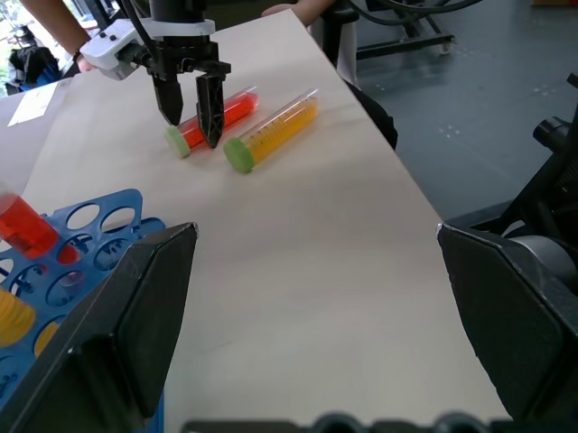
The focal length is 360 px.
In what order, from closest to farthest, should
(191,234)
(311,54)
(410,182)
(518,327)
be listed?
(518,327) < (191,234) < (410,182) < (311,54)

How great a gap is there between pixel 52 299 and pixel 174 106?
0.741ft

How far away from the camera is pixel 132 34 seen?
310 mm

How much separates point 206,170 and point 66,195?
0.17m

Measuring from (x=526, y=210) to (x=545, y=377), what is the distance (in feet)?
2.48

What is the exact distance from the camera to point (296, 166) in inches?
13.31

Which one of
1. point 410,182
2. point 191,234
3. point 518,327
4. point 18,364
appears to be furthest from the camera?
point 410,182

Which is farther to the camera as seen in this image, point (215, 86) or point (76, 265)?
point (215, 86)

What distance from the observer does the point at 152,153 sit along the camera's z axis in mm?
405

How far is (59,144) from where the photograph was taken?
1.581 ft

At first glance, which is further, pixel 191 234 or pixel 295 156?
pixel 295 156

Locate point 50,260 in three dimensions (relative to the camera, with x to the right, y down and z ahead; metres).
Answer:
(-0.175, 0.032, 0.262)

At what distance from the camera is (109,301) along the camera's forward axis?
0.06 m

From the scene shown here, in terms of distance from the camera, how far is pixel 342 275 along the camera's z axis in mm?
250

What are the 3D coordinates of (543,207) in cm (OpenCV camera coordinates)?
(46.3, -1.8, 63.9)

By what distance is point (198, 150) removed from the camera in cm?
39.0

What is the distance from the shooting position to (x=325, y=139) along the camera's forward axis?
355 millimetres

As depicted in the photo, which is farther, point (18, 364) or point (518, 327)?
point (18, 364)

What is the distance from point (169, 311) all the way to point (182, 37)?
30.2 cm

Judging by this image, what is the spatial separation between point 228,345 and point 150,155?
0.26 m

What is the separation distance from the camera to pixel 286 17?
1.943 feet

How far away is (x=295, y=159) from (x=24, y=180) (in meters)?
0.35

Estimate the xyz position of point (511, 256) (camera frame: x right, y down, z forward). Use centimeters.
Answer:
(4.6, 0.8, 7.3)
